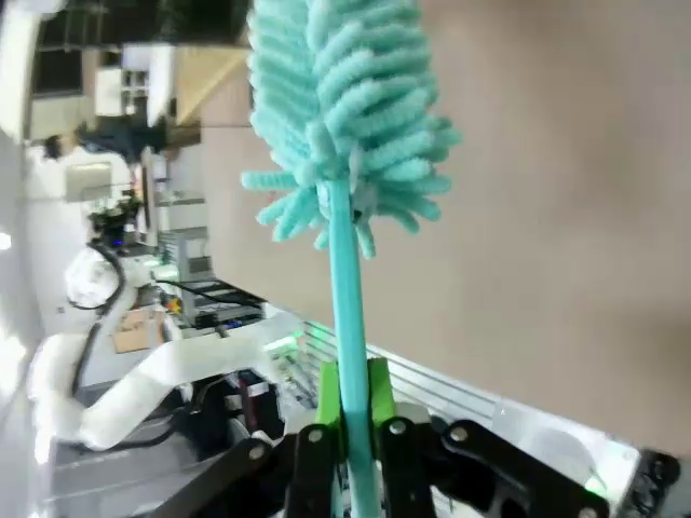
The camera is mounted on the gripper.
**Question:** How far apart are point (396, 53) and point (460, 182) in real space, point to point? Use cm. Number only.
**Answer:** 30.9

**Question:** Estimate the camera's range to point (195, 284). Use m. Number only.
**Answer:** 2.358

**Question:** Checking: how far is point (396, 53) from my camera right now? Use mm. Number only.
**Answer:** 136

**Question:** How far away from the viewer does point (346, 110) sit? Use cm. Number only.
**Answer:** 13.6

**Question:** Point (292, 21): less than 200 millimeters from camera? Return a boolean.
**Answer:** True

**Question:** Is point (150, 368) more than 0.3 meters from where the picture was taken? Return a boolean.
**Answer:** True

